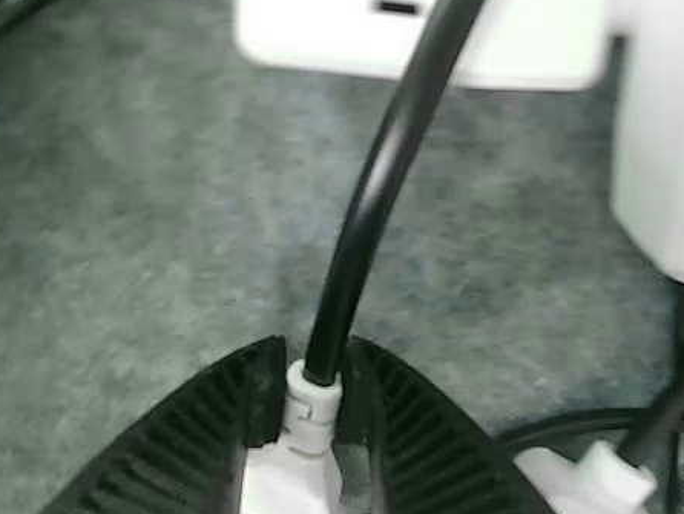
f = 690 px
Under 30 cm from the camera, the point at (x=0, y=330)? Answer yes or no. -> Yes.
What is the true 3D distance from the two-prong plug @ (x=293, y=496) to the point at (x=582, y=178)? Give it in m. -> 0.074 m.
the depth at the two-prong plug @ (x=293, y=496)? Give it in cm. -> 12.1 cm.
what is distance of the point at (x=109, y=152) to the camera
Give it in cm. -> 12.4 cm.
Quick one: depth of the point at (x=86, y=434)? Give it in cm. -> 14.0 cm.
